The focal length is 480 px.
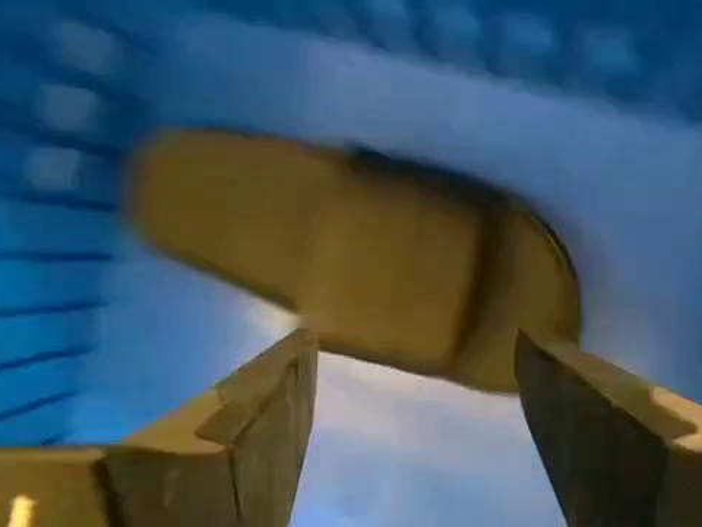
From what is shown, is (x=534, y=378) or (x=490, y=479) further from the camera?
(x=490, y=479)

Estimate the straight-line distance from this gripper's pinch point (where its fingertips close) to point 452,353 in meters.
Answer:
0.13

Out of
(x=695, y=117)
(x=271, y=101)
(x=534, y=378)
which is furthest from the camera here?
(x=271, y=101)

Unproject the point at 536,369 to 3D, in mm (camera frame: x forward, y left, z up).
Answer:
(91, -36, -21)

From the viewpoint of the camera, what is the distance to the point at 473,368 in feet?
0.76

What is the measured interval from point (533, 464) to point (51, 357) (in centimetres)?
28.2

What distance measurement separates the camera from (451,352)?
0.23 metres

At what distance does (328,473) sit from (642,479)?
0.791 ft

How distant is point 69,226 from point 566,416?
10.92 inches

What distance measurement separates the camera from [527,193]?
24.2 centimetres

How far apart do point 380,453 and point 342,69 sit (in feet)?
0.71

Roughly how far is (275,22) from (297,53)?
0.02 m

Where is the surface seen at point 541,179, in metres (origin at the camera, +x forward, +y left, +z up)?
(0.240, -0.099, 0.043)

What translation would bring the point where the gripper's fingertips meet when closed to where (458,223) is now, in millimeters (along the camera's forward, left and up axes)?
(120, -36, 38)

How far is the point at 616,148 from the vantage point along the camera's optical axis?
0.23 m

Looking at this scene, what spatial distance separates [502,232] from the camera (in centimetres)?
22.6

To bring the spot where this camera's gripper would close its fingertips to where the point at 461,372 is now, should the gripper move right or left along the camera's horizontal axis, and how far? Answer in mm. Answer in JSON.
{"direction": "right", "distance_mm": 39}

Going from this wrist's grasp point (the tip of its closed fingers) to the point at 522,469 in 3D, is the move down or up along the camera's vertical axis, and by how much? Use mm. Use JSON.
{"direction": "down", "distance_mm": 91}

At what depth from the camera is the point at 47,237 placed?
0.26 metres

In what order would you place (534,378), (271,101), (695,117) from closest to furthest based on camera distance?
(534,378)
(695,117)
(271,101)

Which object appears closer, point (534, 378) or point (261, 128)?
point (534, 378)

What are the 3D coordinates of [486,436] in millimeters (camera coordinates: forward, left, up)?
(252, -73, -94)

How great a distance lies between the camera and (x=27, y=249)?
0.25 metres

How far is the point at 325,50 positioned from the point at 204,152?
9.0 centimetres

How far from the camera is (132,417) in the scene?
30.8cm

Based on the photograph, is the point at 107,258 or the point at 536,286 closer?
the point at 536,286

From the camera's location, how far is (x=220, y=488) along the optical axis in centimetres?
5.6
